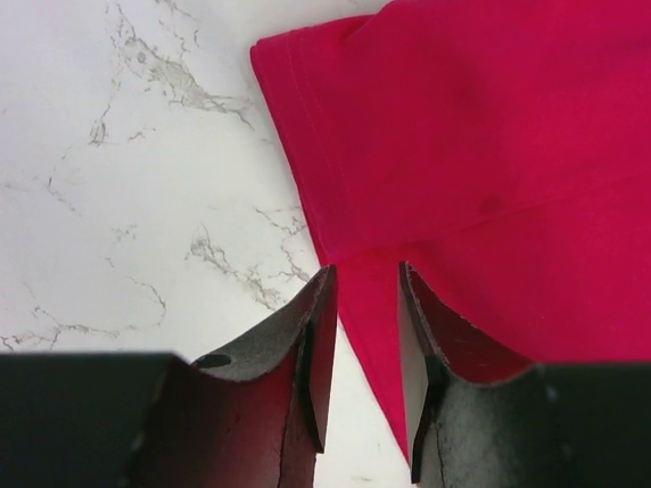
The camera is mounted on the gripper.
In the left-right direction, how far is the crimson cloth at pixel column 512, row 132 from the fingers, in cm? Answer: right: 6.4 centimetres
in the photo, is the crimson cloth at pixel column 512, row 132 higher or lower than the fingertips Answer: higher
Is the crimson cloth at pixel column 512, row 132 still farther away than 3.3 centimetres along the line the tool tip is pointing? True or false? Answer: true
